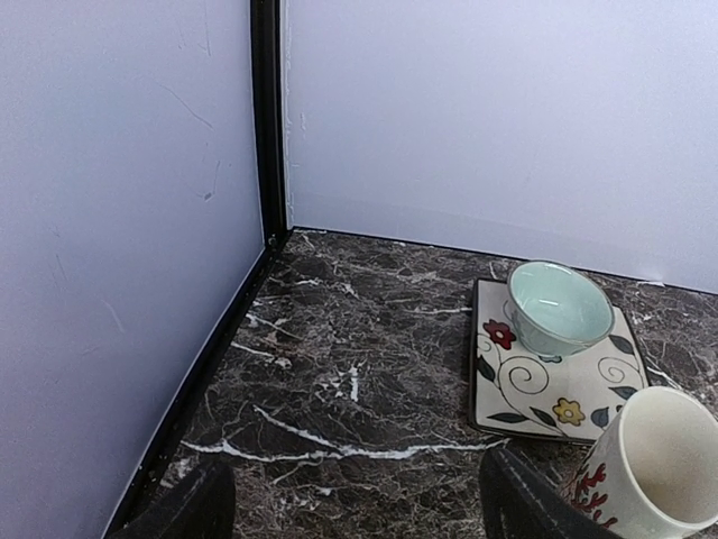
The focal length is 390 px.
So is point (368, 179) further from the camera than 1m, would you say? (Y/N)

N

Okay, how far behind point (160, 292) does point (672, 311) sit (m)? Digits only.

0.101

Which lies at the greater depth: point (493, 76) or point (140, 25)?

point (493, 76)

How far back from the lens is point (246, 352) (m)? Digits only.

0.369

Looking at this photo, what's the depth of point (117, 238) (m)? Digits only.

0.261

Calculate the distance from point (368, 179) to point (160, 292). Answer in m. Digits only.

0.321

